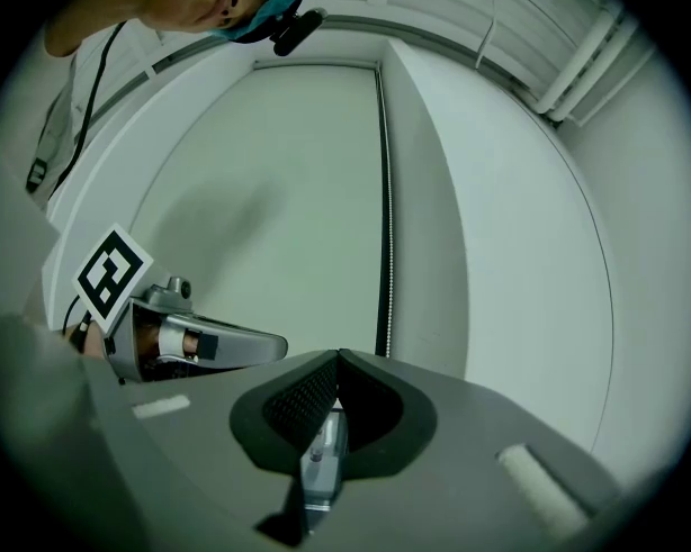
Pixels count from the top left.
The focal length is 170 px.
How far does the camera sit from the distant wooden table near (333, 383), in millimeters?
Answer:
distant wooden table not visible
I'd like the distance from the camera to the spot at (423, 300). (in millimeters)
Answer:
231 mm
Calculate the distance from the spot at (320, 263) to the spot at (416, 350). (in millimeters)
Answer:
217 mm
Does the blind near (275, 210) fall at a range of less than 180 mm from the camera? Return a boolean.
Answer:
false
